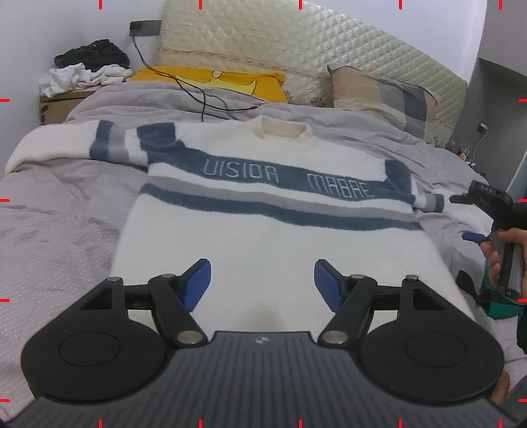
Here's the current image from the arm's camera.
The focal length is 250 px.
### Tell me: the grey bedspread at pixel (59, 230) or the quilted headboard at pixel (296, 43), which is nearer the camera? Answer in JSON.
{"value": "grey bedspread"}

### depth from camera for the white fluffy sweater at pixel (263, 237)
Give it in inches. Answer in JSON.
{"value_in": 12.3}

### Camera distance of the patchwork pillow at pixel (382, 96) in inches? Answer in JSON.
{"value_in": 39.9}

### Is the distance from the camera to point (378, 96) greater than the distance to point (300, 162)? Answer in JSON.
{"value": true}

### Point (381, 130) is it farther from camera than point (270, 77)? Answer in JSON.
{"value": false}

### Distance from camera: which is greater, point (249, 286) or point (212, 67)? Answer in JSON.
{"value": "point (212, 67)"}

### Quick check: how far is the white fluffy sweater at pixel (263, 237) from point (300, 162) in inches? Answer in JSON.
{"value_in": 10.4}

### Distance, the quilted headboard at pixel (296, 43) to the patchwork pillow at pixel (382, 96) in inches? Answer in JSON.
{"value_in": 19.0}

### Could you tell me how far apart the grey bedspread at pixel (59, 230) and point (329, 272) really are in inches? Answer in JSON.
{"value_in": 13.1}

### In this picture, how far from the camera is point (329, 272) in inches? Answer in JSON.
{"value_in": 4.7}

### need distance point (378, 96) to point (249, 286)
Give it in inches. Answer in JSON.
{"value_in": 44.1}

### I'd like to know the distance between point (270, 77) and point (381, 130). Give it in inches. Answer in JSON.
{"value_in": 20.8}

